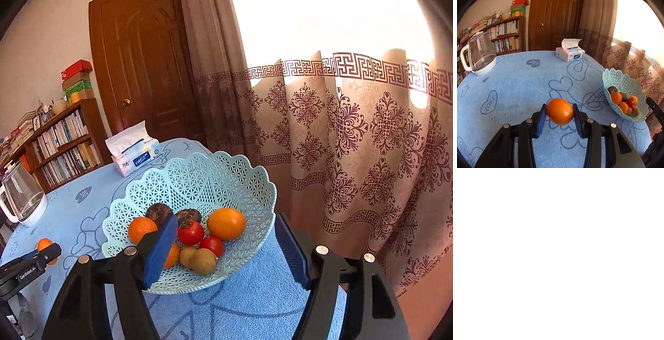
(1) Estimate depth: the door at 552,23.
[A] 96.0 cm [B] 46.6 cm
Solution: [A] 96.0 cm
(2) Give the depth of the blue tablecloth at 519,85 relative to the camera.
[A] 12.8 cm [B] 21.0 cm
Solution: [B] 21.0 cm
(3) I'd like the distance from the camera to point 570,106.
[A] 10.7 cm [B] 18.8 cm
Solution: [A] 10.7 cm
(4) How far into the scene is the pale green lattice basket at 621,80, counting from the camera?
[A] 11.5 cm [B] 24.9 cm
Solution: [B] 24.9 cm
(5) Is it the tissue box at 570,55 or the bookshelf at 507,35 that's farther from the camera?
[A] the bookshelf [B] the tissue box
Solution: [A] the bookshelf
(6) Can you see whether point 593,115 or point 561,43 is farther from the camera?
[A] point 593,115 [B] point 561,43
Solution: [B] point 561,43
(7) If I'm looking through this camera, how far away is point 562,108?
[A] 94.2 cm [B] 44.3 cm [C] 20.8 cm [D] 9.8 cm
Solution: [D] 9.8 cm
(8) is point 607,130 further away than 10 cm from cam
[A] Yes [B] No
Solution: [B] No
